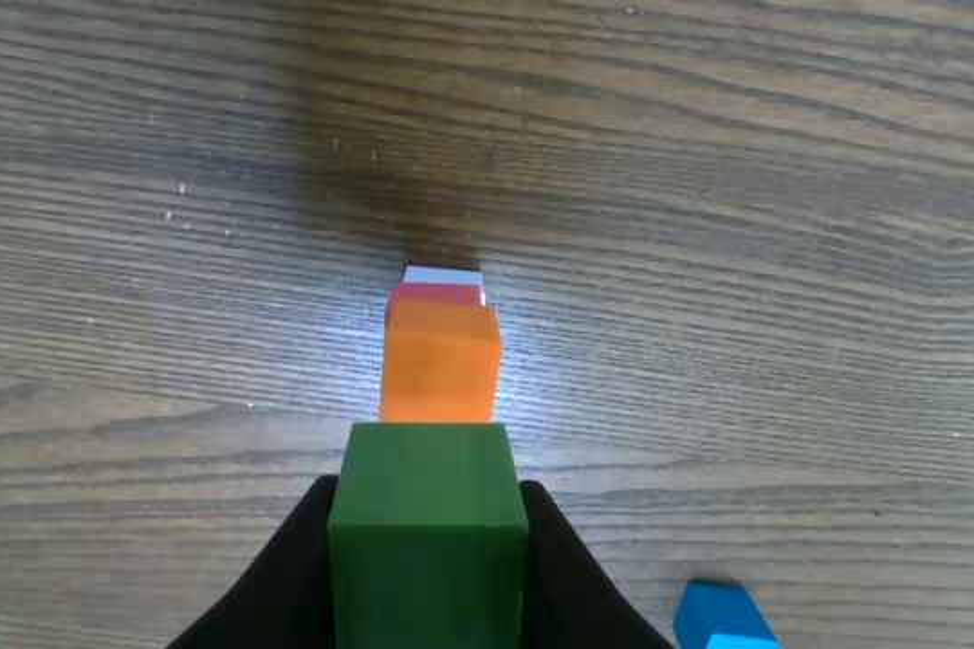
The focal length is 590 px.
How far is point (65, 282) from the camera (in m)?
0.212
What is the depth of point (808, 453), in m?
0.221
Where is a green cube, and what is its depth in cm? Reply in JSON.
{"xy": [428, 514], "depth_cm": 7.8}
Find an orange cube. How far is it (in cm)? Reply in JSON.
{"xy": [441, 361], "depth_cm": 12.8}
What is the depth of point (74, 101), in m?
0.191
